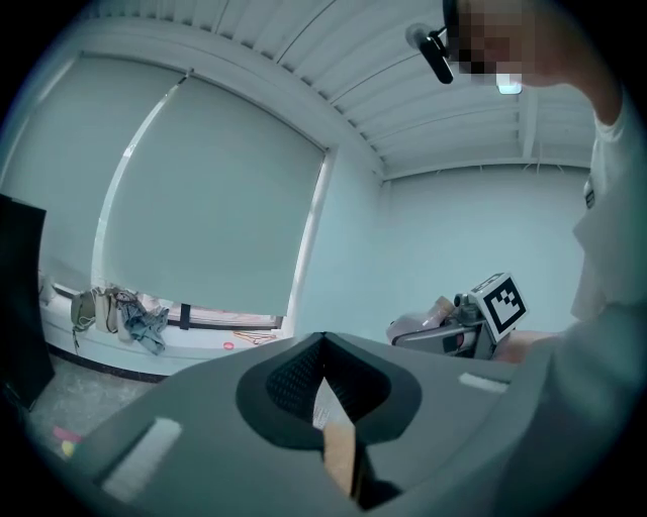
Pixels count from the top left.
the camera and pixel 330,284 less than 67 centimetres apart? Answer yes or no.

no

